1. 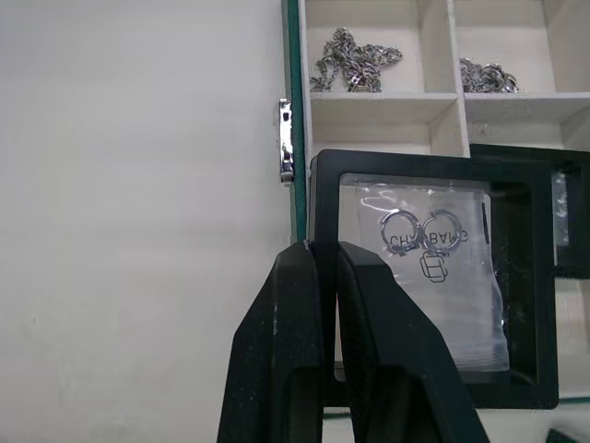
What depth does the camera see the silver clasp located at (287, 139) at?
15.0 centimetres.
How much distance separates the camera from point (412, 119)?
20.1 centimetres.
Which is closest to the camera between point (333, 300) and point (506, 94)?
Point (333, 300).
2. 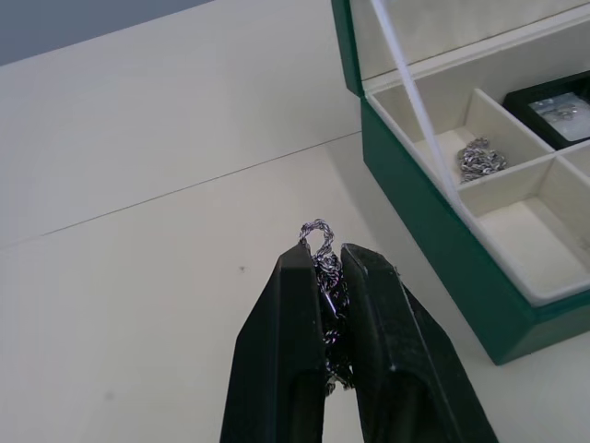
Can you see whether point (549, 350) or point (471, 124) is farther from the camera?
Point (471, 124).
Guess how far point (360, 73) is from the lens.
23.6 centimetres.
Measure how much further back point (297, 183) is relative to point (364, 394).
21.5 centimetres.
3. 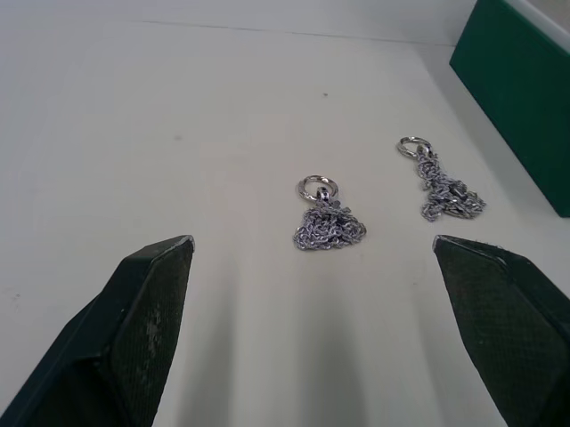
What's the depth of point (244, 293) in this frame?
15.5 centimetres.
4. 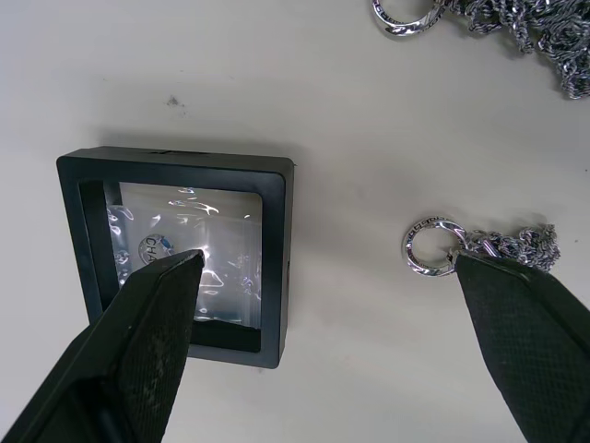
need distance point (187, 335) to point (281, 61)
8.6 centimetres.
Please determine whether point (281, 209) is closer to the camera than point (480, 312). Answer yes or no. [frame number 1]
No.
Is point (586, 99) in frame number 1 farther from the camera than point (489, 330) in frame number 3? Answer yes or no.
Yes.
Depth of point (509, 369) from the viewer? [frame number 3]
6.9 centimetres.
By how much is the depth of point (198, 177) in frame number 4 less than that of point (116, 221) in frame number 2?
19.3 centimetres.
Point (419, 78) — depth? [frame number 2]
23.8 centimetres.
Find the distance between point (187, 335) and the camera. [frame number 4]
8.8 centimetres.
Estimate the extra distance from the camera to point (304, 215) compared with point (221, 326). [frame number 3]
4.2 centimetres.
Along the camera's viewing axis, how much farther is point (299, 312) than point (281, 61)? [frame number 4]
3.6 centimetres.
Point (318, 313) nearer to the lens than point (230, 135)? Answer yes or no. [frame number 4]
No.
